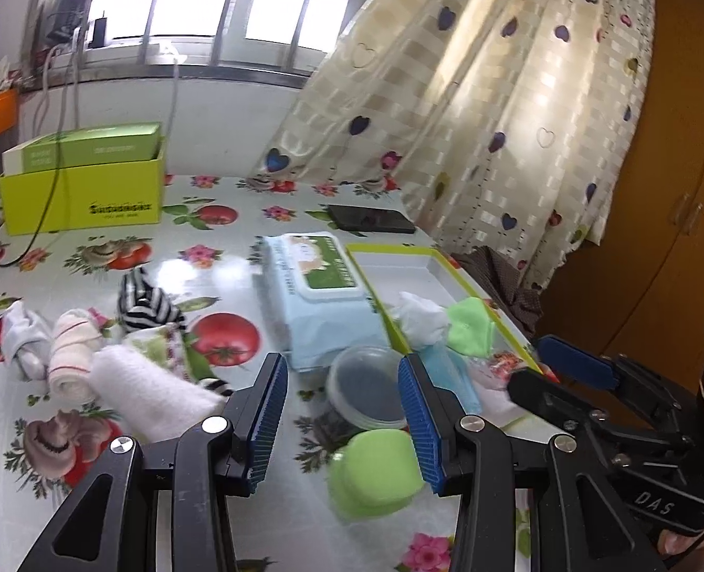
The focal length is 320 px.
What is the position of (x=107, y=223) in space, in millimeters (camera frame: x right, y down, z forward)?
(-343, -87, 352)

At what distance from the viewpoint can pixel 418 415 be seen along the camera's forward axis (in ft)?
0.29

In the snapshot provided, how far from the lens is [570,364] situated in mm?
160

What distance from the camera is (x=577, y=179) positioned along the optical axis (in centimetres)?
72.5

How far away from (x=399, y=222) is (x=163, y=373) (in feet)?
1.66

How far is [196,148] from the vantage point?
518mm

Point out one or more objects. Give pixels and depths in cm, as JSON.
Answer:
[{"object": "blue face mask", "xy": [450, 375], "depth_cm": 27.7}]

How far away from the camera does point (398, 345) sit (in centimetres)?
30.2

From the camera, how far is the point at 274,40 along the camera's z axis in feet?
1.64

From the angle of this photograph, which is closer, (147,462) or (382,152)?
(147,462)

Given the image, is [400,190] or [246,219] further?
[400,190]

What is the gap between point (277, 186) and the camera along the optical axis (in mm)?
599

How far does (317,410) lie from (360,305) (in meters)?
0.10

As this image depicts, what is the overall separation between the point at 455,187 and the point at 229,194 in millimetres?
475

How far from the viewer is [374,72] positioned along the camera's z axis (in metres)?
0.47

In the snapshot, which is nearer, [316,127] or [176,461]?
[176,461]

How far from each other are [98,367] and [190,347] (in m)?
0.10

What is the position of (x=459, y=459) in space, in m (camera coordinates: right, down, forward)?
(0.027, 0.044, 0.070)
